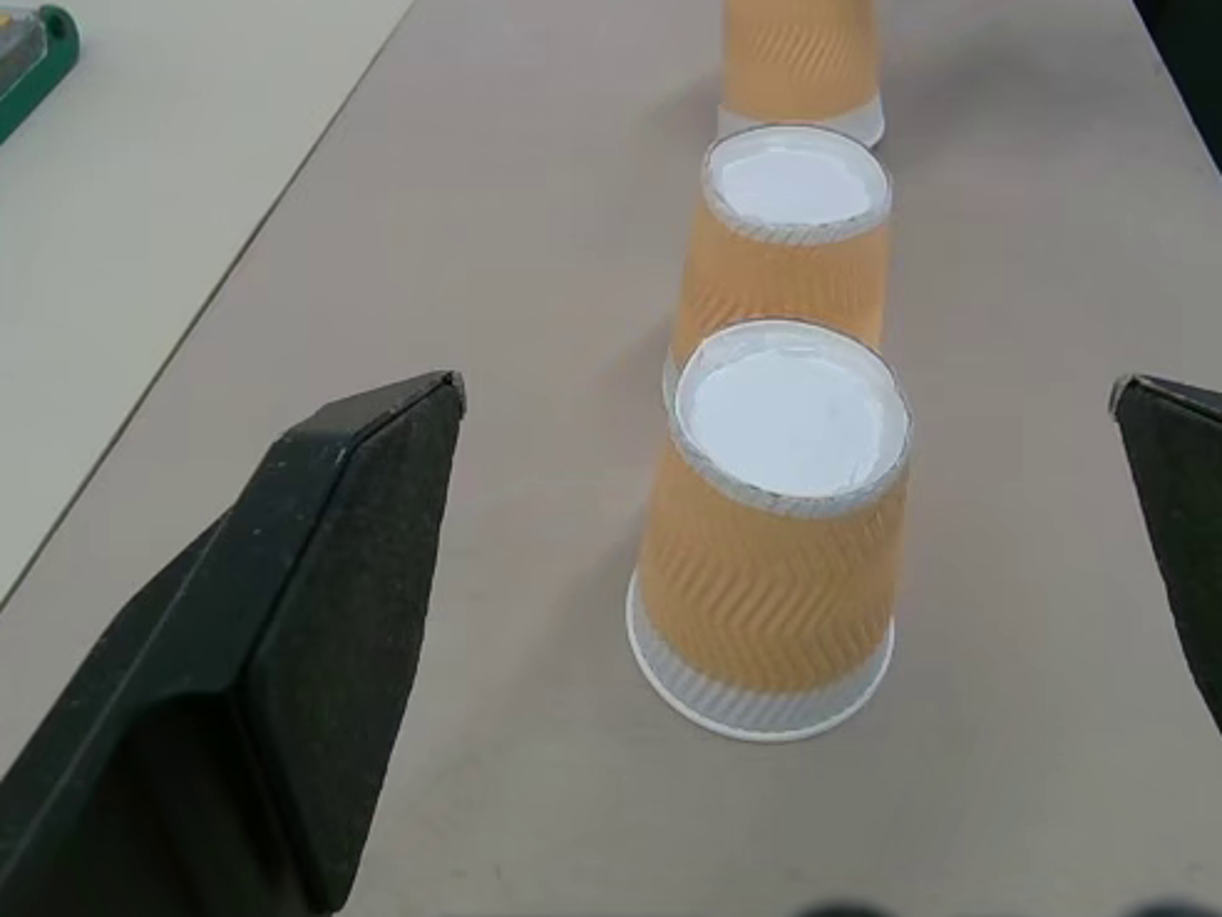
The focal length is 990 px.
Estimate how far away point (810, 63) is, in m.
0.366
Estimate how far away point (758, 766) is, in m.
0.231
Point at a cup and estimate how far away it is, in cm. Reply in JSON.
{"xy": [768, 552], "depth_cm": 19.4}
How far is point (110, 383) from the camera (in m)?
0.308
